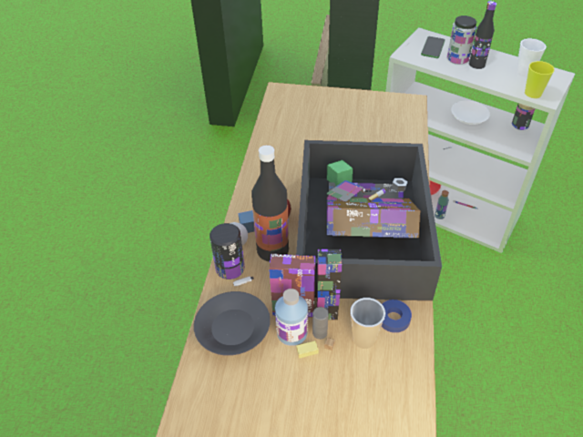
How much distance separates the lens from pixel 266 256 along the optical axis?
51.79 inches

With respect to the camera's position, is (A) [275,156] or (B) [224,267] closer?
(B) [224,267]

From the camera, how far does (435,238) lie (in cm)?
120.6

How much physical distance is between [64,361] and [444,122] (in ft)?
5.40

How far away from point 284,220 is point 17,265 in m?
1.57

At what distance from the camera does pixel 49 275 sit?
233.2 centimetres

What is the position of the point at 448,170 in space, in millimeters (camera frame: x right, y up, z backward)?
(654, 199, -2345)

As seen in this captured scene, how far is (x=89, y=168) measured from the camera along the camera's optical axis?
2.77 meters

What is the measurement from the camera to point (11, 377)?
2026 millimetres

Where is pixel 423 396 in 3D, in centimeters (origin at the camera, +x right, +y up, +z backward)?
(25.3, -34.3, -108.7)

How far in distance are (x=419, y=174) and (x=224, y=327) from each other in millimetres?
593

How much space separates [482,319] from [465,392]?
32.3cm

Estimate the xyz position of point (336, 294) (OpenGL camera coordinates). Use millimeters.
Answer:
(91, -153, -1147)

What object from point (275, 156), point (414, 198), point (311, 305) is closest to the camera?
point (311, 305)

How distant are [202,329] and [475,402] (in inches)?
45.30

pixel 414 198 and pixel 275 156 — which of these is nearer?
pixel 414 198

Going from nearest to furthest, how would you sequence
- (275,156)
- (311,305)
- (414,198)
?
(311,305)
(414,198)
(275,156)

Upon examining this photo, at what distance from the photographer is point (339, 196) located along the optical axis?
53.03 inches

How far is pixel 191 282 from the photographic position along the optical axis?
7.514 ft

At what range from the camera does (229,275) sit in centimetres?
127.9

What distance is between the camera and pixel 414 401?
3.548ft

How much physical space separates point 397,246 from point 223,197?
1.40 m
